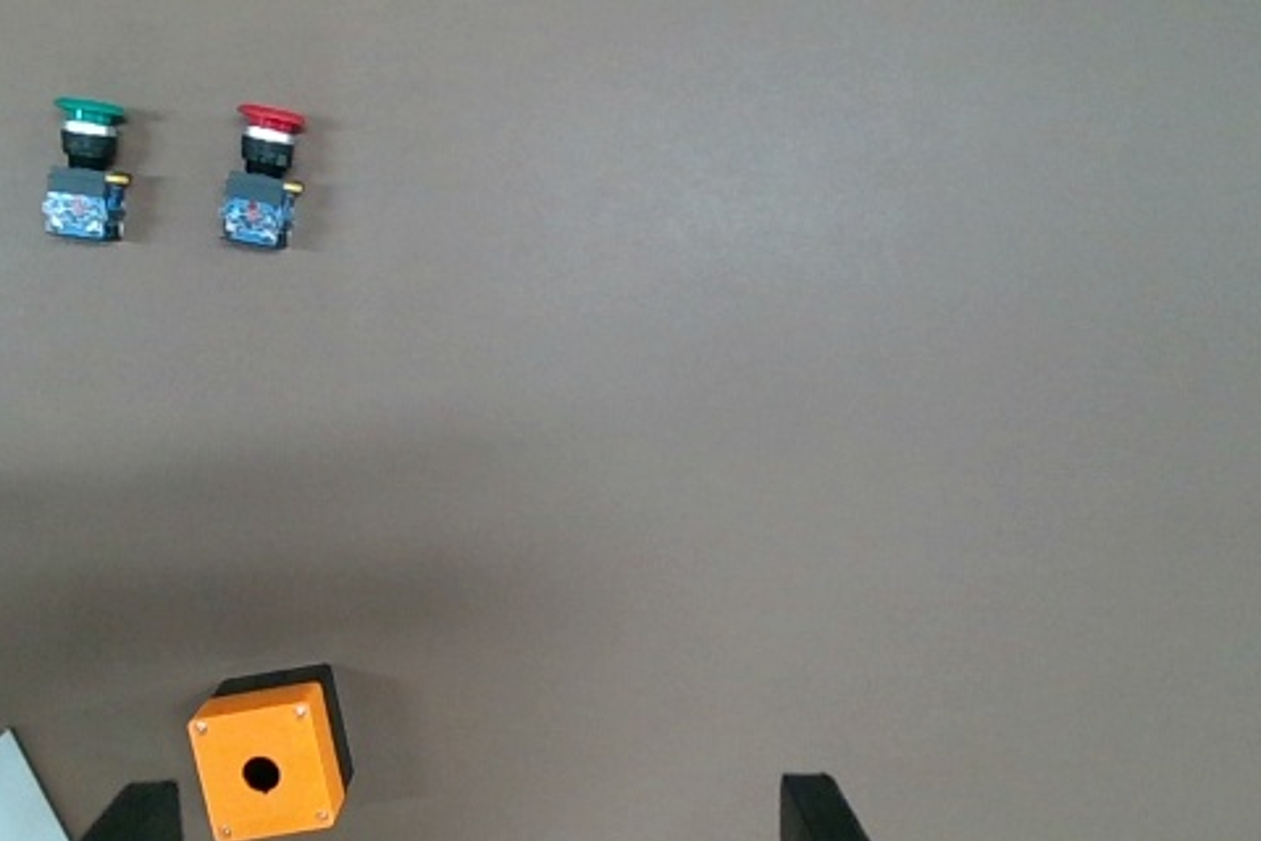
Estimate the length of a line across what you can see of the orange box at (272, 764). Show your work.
Actual span ≈ 9.4 cm
Endpoints: (258, 677), (284, 835)
Apparent span = √((284 − 258)² + (835 − 677)²) = 160 px
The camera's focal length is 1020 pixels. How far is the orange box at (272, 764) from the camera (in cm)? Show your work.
Distance = focal length × actual span ÷ apparent span = 1020 × 9.4 ÷ 160 = 59.9 cm
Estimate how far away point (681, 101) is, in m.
0.597
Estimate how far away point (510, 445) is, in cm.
62.4
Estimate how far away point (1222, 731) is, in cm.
64.7
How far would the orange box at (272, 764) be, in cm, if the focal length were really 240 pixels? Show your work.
Distance = focal length × actual span ÷ apparent span = 240 × 9.4 ÷ 160 = 14.1 cm
